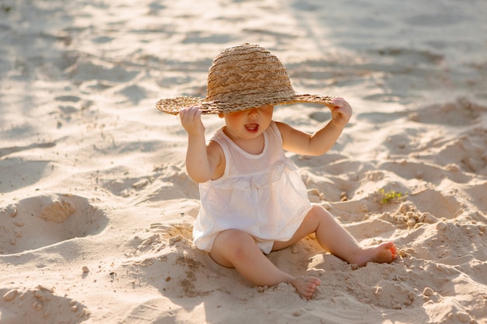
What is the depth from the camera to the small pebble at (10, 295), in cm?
233.2
